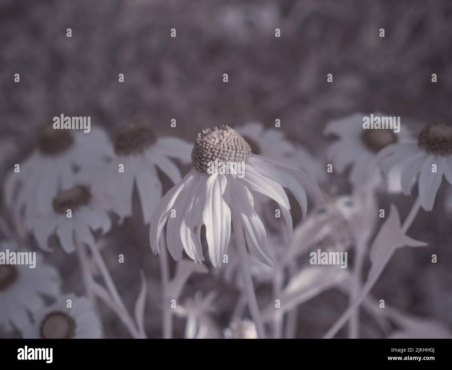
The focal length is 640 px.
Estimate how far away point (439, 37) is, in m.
0.41
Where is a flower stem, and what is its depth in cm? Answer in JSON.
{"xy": [373, 279], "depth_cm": 23.6}
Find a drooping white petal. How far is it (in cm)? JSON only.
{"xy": [217, 218], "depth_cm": 20.6}
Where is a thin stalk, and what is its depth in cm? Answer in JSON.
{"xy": [248, 276], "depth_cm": 22.1}
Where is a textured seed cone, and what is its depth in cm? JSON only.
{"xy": [218, 147], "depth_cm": 21.6}
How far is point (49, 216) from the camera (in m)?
0.26
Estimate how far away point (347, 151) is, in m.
0.29
